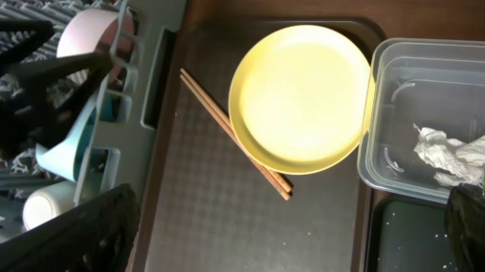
can u tell if the round yellow plate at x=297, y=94 is left or right of gripper
=> right
How far in front of the tool tip does the round yellow plate sit along the approach axis, ignoring sideways offset, in m?
=> 0.295
